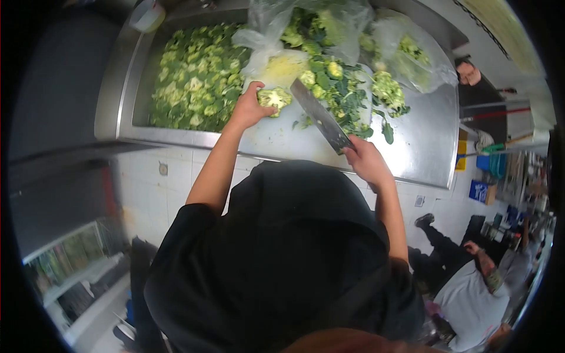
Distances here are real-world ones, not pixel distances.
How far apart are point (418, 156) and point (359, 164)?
1.264 ft

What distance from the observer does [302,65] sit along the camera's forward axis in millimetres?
481

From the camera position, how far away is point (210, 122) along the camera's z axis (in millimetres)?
643

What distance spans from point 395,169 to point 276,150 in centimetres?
40.7

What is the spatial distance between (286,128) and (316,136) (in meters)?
0.090

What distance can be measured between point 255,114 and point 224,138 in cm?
9.1

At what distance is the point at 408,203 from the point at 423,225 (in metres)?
0.288

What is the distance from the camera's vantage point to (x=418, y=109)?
497mm

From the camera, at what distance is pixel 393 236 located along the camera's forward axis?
0.320 meters

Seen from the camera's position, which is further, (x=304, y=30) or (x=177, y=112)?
(x=177, y=112)

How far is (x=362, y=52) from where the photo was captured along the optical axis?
466 millimetres

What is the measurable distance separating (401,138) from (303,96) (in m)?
0.386

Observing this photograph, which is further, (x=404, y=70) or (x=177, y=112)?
(x=177, y=112)

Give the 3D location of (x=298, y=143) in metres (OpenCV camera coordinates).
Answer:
(0.036, -0.076, 0.514)

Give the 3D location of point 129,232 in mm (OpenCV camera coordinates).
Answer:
(-2022, 802, 1575)

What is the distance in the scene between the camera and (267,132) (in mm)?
512

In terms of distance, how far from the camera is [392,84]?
0.447 m

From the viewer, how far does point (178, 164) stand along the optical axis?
1383 millimetres

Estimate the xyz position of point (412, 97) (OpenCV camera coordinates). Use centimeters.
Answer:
(45.0, -25.9, 48.8)

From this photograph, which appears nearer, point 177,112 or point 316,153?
point 316,153

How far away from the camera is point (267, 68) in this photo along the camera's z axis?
1.582ft
